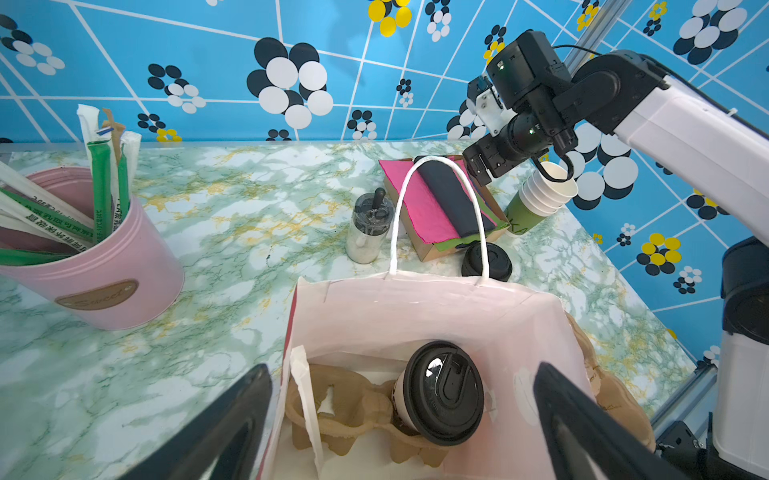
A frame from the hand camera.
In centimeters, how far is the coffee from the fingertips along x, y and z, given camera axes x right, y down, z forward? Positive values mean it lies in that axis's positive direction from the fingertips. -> 4.1, 10.8, 17.3
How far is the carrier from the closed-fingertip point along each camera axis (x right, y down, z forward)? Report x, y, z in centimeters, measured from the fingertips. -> -7.0, 16.0, 24.8
